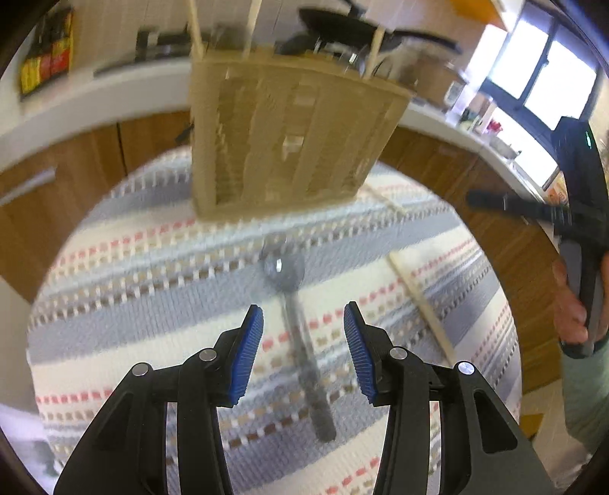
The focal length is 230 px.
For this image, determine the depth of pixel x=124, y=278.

Maybe 14.8 centimetres.

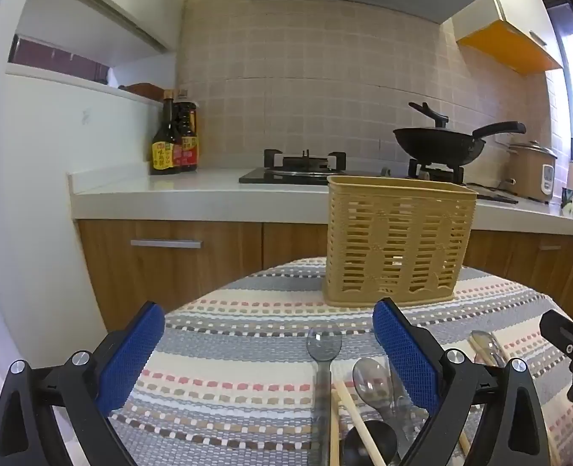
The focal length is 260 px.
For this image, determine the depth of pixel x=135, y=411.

Maybe 14.6 centimetres.

